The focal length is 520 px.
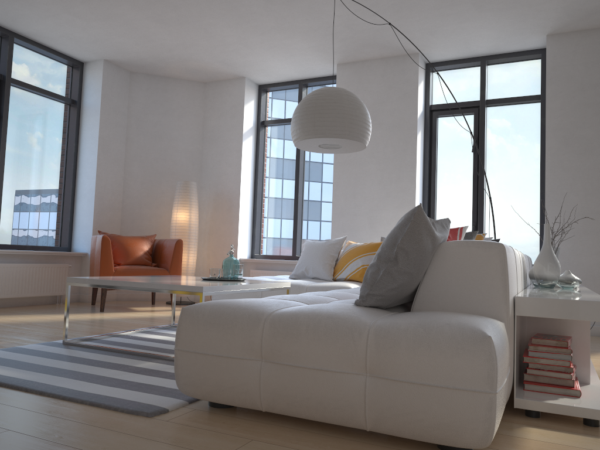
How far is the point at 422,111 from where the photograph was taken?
603cm

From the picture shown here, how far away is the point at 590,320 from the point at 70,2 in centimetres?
512

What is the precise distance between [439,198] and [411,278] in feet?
13.8

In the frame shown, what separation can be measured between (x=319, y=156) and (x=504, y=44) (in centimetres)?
254

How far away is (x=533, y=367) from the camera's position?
2.33m

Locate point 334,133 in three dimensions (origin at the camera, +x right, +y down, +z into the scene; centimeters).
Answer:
(24, -63, 358)

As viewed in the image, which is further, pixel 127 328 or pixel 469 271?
pixel 127 328

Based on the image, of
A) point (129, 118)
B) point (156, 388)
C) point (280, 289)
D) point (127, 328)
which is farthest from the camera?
point (129, 118)

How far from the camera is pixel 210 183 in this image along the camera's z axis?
276 inches

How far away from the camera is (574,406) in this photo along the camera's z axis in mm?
2062

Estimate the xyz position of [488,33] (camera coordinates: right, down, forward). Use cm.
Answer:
(193, -196, 531)

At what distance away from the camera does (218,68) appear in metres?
6.62

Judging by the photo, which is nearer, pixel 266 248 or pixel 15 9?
pixel 15 9

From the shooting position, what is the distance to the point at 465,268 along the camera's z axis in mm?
2141

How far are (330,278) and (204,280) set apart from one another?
5.07 feet

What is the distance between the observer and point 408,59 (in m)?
5.93

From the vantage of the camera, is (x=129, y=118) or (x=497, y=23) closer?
(x=497, y=23)

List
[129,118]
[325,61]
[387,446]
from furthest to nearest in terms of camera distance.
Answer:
[129,118], [325,61], [387,446]

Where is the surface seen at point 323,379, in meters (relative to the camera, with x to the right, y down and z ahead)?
(0.08, 0.54, 1.83)

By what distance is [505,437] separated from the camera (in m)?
1.89

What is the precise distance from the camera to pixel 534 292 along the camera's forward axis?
2.57m

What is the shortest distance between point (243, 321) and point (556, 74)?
15.4 feet

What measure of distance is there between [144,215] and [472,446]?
5855 millimetres
